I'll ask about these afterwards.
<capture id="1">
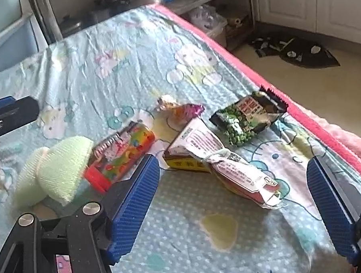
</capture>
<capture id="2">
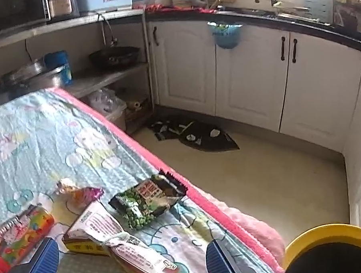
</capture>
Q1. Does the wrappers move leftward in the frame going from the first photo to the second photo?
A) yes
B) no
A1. A

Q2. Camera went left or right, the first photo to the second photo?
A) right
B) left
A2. A

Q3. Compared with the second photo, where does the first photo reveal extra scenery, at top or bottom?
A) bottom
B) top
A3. A

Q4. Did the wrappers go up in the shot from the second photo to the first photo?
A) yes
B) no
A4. A

